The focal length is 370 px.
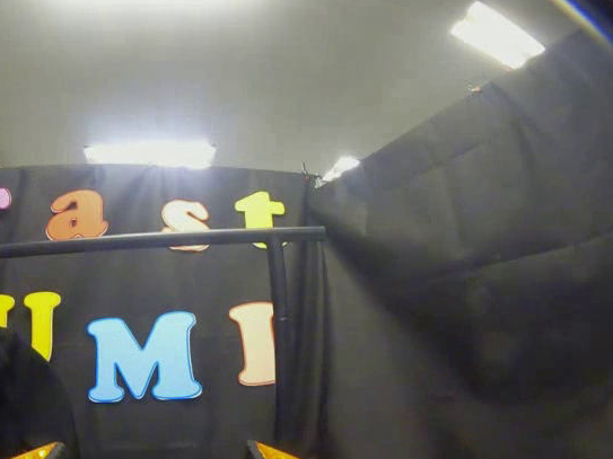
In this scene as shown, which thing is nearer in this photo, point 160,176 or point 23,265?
point 23,265

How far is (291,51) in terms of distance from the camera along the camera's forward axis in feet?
6.851

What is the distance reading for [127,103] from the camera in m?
2.071

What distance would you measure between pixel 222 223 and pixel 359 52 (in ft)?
5.886

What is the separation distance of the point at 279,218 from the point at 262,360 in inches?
23.59

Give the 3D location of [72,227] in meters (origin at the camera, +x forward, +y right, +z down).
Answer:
(1.013, -0.758, -0.033)

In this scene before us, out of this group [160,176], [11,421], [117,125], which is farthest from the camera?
[117,125]

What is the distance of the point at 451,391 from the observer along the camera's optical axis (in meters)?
0.813

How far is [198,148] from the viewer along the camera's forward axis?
8.657ft

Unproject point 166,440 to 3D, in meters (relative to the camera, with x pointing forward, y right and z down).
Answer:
(0.797, -0.349, 0.674)

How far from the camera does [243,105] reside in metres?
2.476

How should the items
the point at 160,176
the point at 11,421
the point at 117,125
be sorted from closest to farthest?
the point at 11,421
the point at 160,176
the point at 117,125

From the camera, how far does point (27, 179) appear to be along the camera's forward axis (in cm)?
100.6

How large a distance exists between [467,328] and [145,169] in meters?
1.235

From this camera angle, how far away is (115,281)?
100.2cm

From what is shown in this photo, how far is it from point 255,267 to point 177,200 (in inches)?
15.82

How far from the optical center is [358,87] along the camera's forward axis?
253.5 cm

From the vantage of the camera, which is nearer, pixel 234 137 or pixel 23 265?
pixel 23 265

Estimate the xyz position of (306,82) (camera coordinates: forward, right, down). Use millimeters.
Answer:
(2404, 98, -1168)

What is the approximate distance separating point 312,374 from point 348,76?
222.9 cm

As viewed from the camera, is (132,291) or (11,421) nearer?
(11,421)

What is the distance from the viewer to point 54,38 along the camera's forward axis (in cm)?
137.1

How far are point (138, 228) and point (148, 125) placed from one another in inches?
62.14
